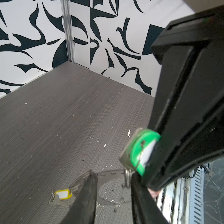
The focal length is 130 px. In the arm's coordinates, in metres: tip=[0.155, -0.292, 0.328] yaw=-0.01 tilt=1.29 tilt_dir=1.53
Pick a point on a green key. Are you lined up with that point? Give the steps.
Green key: at (141, 151)
Where the gripper would land if lowered straight down: (112, 182)
Offset right in the image: about 0.012 m
Offset up in the image: about 0.002 m
Image right, in the arm's axes = (cos(yaw), sin(yaw)) = (cos(-0.01), sin(-0.01)) = (1.000, -0.010)
Image up, in the arm's axes = (-sin(yaw), cos(yaw)) = (0.010, 1.000)
Move = offset right * image right + offset up * image up = 0.012 * (1.000, -0.010) + 0.002 * (0.010, 1.000) = (0.012, 0.002) m
Target = tip + move = (0.155, -0.292) + (0.012, 0.002) = (0.167, -0.290) m
Length of the move = sqrt(0.012^2 + 0.002^2) = 0.012 m
Lined up (within 0.02 m)? 0.012 < 0.02, so yes
